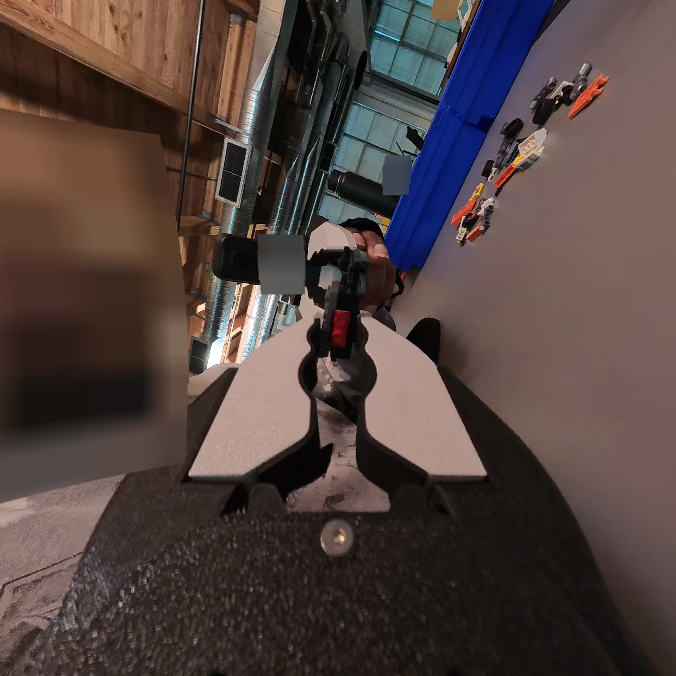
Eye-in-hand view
### Say how far the red tile at column 338, row 329 is from the point at column 498, row 39.
0.653m

### How far does the camera sit from the red tile at column 338, row 329?
0.127m

### Tell me the distance from the viewpoint to the point at column 269, row 83.
3.188m

### The point at column 673, row 370 and the point at column 269, row 83: distance?
4.308m

### Check: the point at column 498, row 39 nearer than 0.9m to camera? Yes or no?
Yes

### Calculate the distance from the point at column 576, row 58 to the point at column 332, row 23.
6.494m

